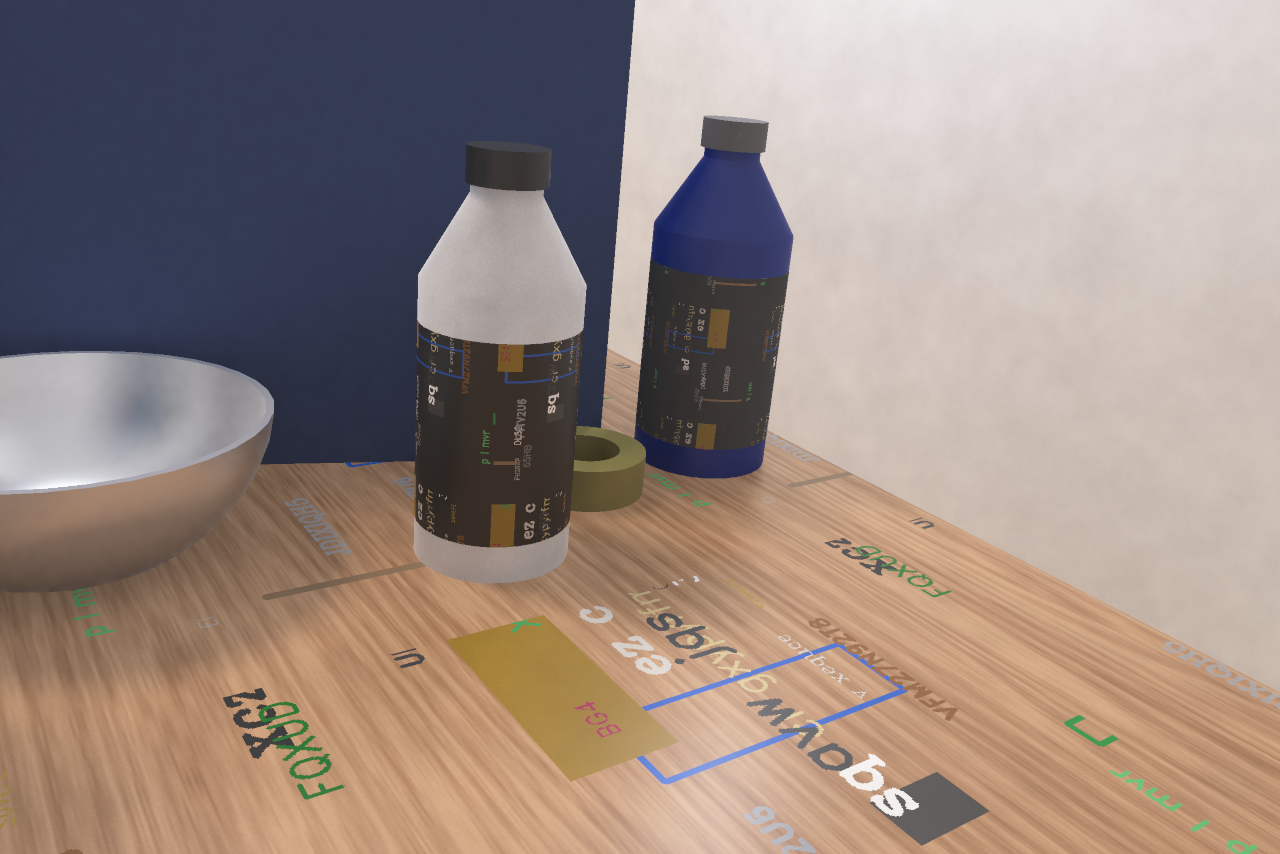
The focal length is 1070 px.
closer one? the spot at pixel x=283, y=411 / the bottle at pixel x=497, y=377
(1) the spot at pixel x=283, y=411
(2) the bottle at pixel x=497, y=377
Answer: 2
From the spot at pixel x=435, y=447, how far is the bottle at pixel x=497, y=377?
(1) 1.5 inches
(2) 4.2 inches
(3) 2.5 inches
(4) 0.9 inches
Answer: 1
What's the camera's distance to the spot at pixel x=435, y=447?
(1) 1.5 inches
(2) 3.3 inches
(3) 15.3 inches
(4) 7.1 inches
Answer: 3
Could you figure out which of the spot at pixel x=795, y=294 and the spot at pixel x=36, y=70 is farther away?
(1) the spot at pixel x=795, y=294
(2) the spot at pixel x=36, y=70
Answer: 1
